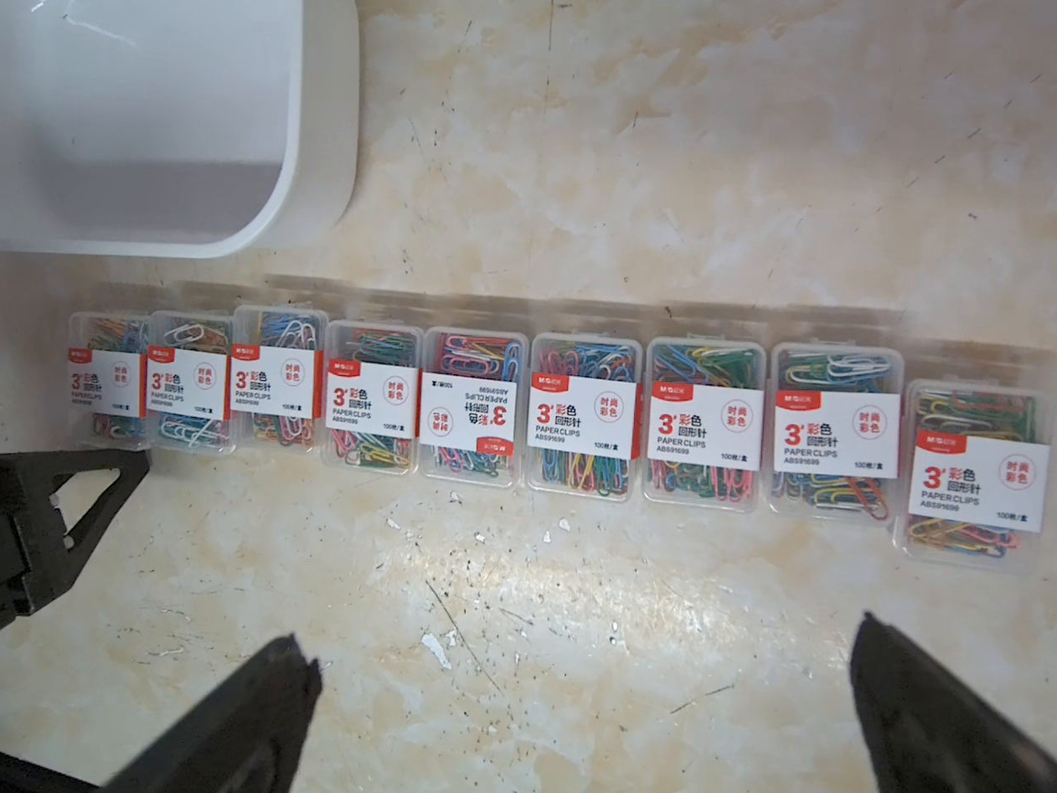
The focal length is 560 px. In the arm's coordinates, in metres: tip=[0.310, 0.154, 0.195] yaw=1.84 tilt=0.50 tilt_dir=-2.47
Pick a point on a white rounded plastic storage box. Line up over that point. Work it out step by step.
White rounded plastic storage box: pixel (82, 78)
Where the gripper would land: (659, 467)
Error right in the picture ~ -0.338 m
Error up in the picture ~ 0.193 m
Picture right, in the arm's axes = (cos(yaw), sin(yaw)) = (cos(1.84), sin(1.84)) = (-0.266, 0.964)
Picture up, in the arm's axes = (-sin(yaw), cos(yaw)) = (-0.964, -0.266)
Move = error right * picture right + error up * picture up = -0.338 * (-0.266, 0.964) + 0.193 * (-0.964, -0.266) = (-0.096, -0.377) m
New position = tip + move = (0.310, 0.154) + (-0.096, -0.377) = (0.214, -0.223) m
Length of the move = sqrt((-0.096)**2 + (-0.377)**2) = 0.389 m
Already lined up (within 0.02 m)? 0.389 >= 0.02, so no
